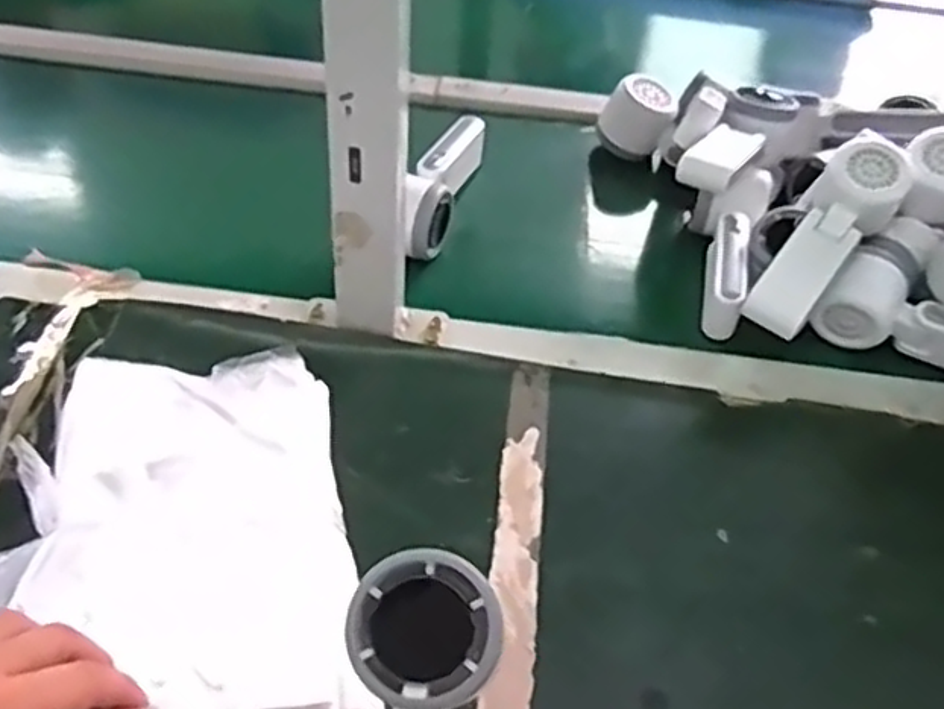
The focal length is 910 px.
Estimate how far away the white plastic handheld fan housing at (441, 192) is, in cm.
72.6
